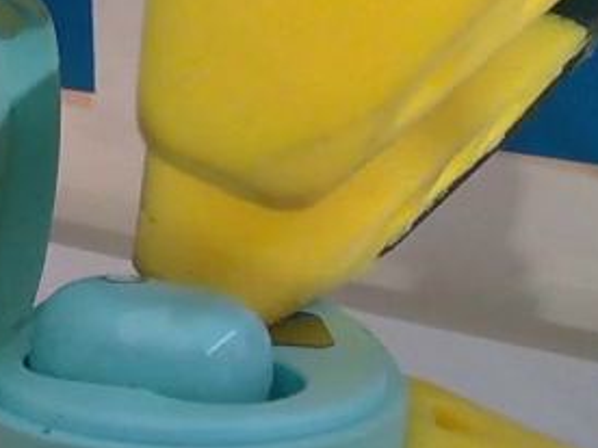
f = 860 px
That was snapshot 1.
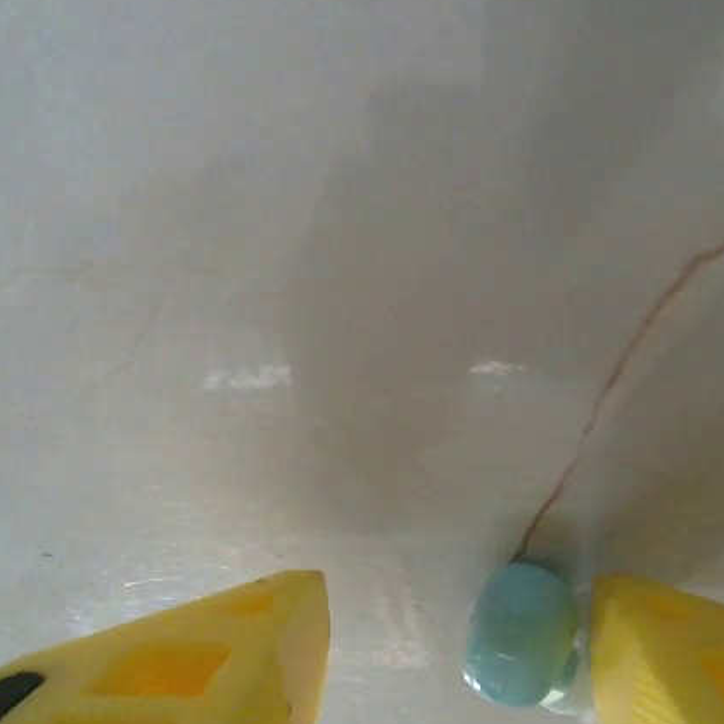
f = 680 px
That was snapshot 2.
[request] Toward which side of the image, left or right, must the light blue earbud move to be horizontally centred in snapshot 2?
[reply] Left.
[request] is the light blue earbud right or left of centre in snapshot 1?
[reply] Left.
